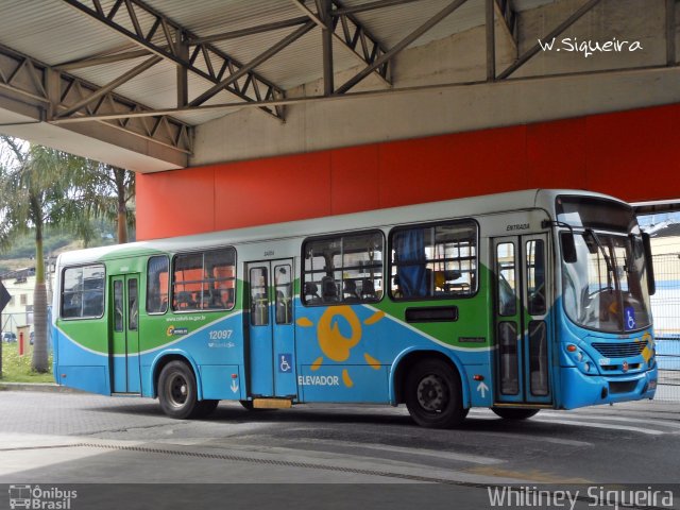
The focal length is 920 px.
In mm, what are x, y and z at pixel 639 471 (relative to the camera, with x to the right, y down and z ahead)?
(2970, 2147, 9086)

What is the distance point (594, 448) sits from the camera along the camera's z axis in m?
10.6

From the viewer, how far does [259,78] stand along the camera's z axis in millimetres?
20422

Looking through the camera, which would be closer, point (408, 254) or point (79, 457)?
point (79, 457)

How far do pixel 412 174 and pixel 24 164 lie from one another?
11.1m

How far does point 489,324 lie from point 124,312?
7476 mm

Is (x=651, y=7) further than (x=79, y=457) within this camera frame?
Yes

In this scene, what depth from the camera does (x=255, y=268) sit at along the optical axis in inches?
582

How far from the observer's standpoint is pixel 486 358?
11930 millimetres

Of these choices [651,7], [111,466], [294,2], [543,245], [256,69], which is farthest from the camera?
[256,69]

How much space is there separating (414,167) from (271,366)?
6.55m

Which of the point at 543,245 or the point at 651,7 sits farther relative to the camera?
the point at 651,7

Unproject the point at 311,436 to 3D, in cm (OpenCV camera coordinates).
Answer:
(-38, 247, 1250)

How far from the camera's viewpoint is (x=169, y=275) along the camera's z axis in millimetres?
15992

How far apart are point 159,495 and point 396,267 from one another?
598 centimetres

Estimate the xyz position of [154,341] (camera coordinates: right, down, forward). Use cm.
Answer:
(-326, 152, 1611)

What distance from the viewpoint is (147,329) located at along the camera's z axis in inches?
639

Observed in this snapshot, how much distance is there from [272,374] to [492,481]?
21.3 feet

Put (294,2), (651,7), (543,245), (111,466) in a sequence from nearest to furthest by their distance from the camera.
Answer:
1. (111,466)
2. (543,245)
3. (294,2)
4. (651,7)

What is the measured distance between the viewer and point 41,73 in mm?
17344

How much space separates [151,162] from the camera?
2184 centimetres

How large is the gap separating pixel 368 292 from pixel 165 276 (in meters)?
4.45

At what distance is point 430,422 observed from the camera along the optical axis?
12.6 meters
